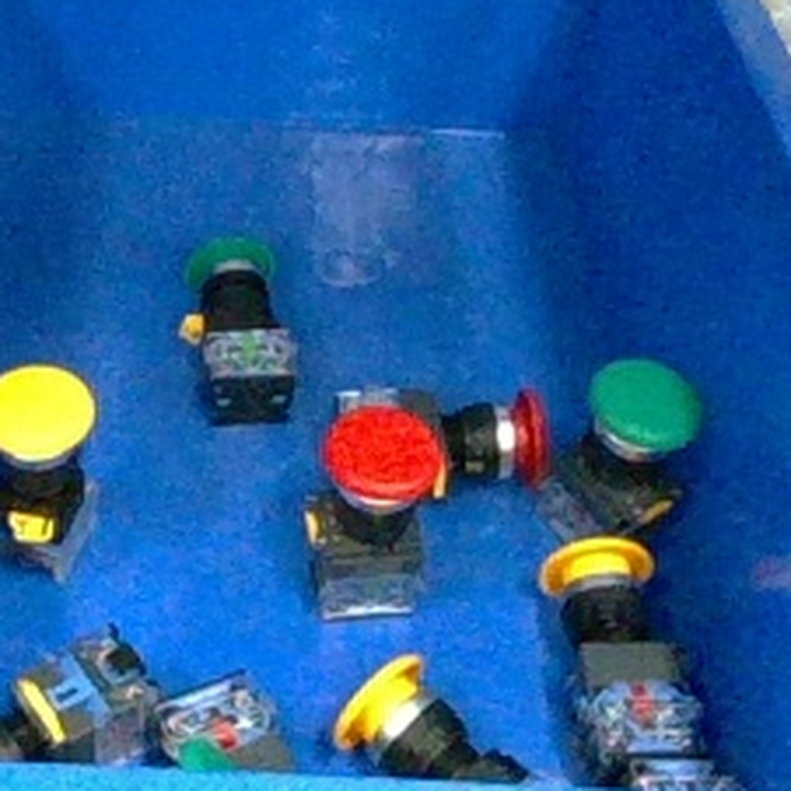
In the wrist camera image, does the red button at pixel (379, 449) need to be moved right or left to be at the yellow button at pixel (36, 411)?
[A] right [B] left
B
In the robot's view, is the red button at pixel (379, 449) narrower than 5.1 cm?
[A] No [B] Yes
B
